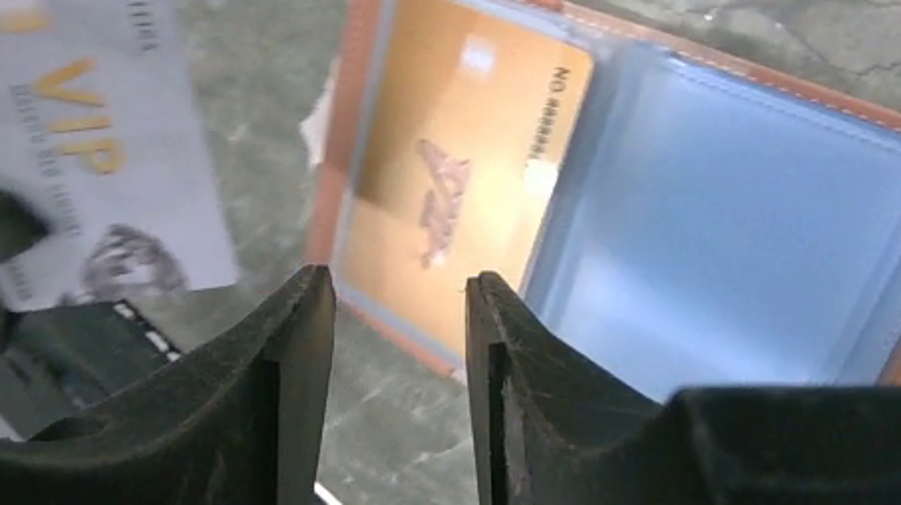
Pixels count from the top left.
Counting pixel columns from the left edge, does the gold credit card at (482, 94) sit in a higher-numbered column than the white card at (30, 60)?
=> Yes
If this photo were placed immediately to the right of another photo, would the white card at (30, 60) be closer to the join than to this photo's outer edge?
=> Yes
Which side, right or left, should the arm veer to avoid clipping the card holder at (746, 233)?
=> Left
